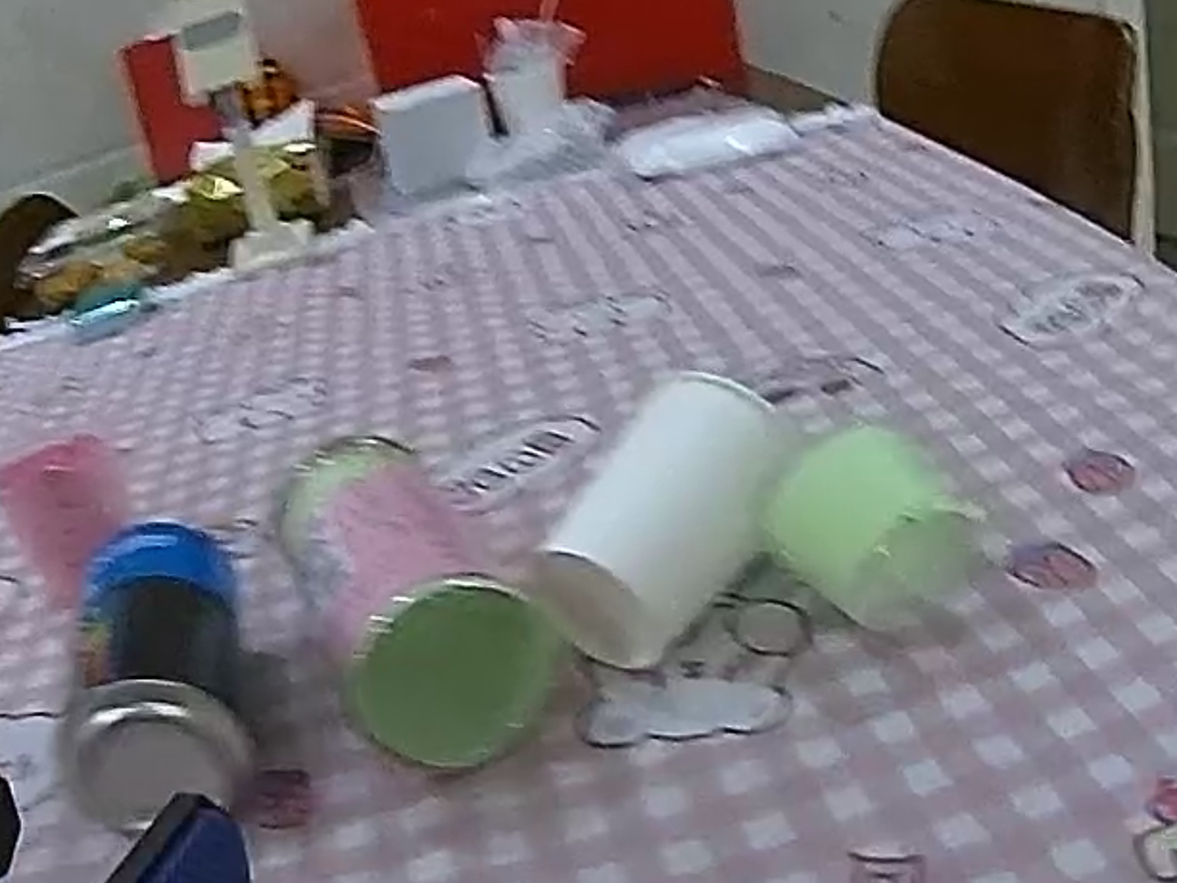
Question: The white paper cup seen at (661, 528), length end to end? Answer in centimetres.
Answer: 11 centimeters.

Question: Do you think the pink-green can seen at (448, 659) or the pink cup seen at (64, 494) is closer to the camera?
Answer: The pink-green can.

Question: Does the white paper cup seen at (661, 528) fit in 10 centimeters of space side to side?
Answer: Yes.

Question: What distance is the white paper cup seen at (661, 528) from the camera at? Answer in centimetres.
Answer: 38 centimeters.

